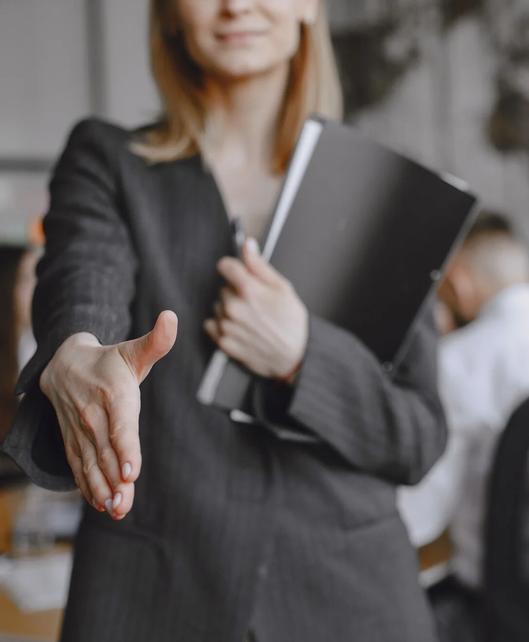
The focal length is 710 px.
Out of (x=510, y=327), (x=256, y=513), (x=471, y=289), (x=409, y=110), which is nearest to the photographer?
(x=256, y=513)

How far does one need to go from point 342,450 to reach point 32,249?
1.94m

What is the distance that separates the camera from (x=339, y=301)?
52cm

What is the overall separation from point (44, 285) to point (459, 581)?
0.94 m

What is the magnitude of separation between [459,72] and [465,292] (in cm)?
122

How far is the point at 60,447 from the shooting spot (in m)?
0.25

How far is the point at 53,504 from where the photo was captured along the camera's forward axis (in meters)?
1.14

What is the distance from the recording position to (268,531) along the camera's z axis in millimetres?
470

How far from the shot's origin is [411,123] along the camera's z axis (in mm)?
2475

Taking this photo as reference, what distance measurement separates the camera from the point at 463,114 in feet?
7.72

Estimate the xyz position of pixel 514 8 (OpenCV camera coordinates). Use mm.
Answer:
(772, -967, 2182)

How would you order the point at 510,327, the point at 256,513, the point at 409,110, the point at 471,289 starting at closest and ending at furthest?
the point at 256,513 → the point at 510,327 → the point at 471,289 → the point at 409,110

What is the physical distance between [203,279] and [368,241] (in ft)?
0.39

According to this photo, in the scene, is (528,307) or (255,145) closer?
(255,145)

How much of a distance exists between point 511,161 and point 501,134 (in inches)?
3.7

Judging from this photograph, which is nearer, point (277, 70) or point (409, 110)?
point (277, 70)

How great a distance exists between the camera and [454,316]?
1650 mm

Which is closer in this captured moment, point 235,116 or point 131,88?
point 235,116

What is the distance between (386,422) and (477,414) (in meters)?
0.70

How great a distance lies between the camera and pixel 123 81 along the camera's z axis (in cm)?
269

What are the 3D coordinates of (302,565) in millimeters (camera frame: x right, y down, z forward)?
(26, 167, 483)

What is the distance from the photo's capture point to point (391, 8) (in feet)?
8.14

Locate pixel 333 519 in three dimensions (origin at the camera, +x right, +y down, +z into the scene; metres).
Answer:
(0.05, 0.14, 0.50)
